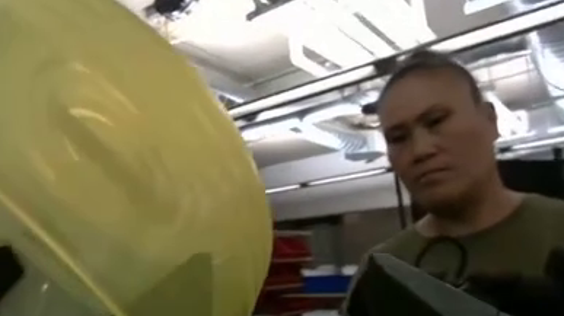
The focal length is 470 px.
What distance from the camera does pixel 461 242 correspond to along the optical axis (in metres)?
0.678

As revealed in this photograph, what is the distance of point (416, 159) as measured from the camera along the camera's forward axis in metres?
0.679

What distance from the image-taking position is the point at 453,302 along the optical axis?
0.080 meters

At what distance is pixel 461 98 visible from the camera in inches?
26.40

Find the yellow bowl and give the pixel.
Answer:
[70,146]
